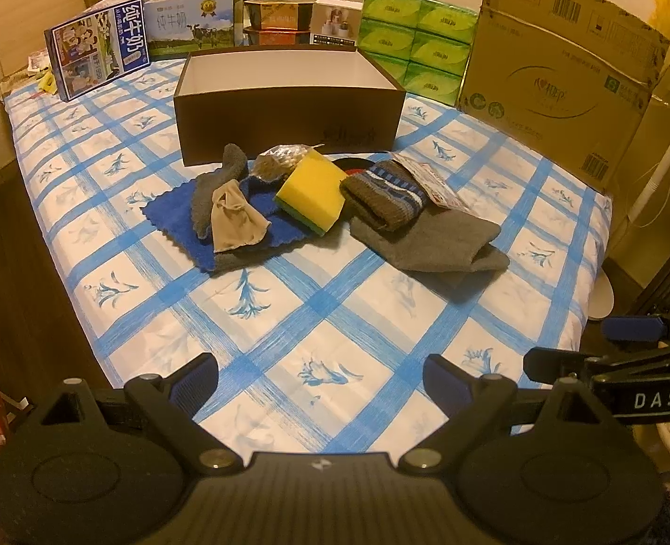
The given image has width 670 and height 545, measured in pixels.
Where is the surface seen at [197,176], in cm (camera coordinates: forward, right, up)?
(46.6, -19.7, 13.9)

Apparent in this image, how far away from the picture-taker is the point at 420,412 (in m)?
0.302

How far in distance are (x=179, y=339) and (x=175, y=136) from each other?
0.401 metres

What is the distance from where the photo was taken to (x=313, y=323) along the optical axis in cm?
35.0

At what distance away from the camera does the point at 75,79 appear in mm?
623

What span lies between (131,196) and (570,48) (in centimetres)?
82.4

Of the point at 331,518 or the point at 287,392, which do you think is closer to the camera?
the point at 331,518

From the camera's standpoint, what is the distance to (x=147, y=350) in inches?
11.99

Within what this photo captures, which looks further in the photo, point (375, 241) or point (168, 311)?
point (375, 241)

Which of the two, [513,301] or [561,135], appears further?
[561,135]

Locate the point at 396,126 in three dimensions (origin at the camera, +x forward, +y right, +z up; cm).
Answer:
(52.6, 10.1, 23.5)

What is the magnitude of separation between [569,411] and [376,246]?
1.136ft

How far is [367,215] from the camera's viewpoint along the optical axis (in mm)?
407

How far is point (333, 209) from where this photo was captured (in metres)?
0.386

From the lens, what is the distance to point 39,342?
31.40 inches

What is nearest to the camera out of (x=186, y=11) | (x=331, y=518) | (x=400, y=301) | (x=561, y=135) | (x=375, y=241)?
(x=331, y=518)

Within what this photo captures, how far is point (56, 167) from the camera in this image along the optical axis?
18.38 inches

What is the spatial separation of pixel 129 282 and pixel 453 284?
37.8 cm

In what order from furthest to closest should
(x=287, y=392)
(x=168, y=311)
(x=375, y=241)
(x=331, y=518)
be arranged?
(x=375, y=241)
(x=168, y=311)
(x=287, y=392)
(x=331, y=518)

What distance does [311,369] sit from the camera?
319 millimetres

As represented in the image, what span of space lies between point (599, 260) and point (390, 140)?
43.2 centimetres

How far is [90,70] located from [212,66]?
43.4 centimetres

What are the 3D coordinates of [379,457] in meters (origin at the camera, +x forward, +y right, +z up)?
(0.061, 0.009, -0.036)
